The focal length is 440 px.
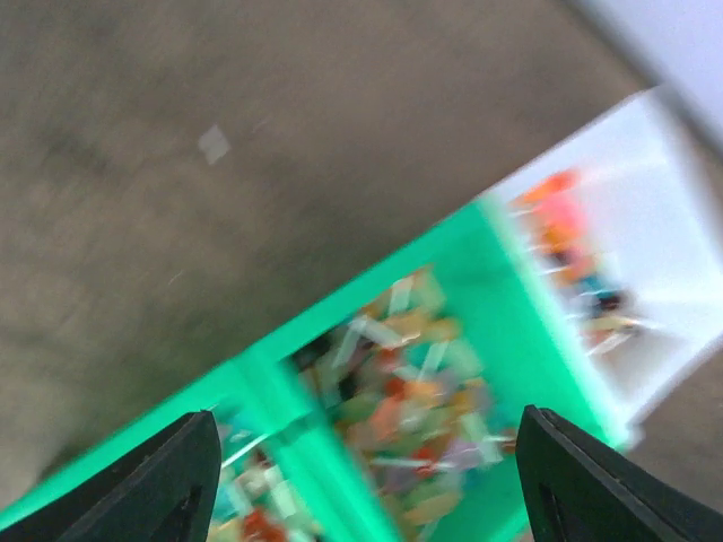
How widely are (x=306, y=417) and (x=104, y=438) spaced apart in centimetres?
11.8

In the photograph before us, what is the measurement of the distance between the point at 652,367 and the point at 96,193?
34.2 cm

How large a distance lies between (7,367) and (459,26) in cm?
31.8

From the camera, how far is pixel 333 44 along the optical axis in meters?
0.259

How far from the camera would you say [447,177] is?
280 mm

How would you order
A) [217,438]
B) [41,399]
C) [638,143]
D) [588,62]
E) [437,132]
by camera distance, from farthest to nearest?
[588,62] → [437,132] → [638,143] → [41,399] → [217,438]

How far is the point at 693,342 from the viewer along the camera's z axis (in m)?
0.264

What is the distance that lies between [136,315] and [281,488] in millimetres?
113

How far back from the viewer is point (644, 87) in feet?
1.121

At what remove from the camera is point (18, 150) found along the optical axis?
0.207 metres

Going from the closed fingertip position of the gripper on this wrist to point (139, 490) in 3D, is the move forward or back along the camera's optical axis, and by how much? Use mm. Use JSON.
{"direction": "back", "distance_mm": 32}

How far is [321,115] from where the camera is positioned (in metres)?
0.256

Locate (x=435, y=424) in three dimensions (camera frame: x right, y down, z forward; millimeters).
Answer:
(40, 85, 253)

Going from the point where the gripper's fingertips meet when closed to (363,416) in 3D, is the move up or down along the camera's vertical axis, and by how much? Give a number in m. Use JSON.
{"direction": "down", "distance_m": 0.042}

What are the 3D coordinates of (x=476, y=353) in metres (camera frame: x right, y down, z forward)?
(0.064, 0.046, 0.257)

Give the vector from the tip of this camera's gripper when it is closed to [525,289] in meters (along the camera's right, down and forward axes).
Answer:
(0.072, -0.028, 0.105)

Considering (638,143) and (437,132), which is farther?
(437,132)

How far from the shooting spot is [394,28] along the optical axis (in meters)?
0.273

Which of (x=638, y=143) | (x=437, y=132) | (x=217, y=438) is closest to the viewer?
(x=217, y=438)

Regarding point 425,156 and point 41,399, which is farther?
point 425,156

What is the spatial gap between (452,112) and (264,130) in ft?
0.395

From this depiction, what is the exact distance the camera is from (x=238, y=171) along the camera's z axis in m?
0.239

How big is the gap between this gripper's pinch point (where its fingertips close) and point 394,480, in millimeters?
167

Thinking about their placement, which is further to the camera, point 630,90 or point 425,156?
point 630,90

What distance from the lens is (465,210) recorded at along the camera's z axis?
0.644ft

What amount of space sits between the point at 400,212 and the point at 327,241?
1.94 inches

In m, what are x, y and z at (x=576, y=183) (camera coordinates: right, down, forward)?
(0.138, -0.060, 0.288)
